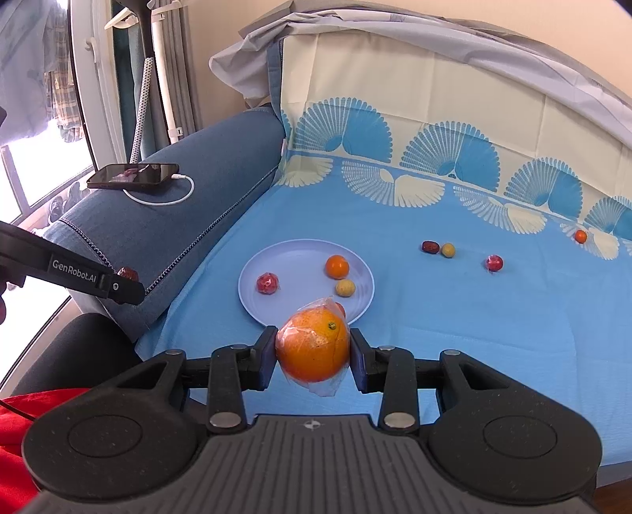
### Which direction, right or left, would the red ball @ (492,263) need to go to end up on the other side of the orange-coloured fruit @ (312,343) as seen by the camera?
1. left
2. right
1.

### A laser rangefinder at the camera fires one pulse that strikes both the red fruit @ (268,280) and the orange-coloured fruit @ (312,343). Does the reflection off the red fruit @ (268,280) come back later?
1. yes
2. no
1.

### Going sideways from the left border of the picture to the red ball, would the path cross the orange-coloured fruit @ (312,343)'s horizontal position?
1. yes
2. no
1.

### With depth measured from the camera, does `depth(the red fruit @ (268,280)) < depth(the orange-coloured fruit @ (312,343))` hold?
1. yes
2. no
2.

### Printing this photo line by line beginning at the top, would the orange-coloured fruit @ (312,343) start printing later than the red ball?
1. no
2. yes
2.

